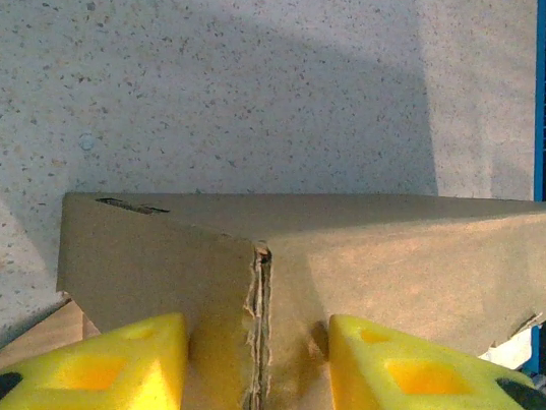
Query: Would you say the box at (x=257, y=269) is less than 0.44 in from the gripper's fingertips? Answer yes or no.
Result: no
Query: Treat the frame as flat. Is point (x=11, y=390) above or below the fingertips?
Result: below
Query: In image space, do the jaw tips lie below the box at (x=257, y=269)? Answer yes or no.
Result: yes
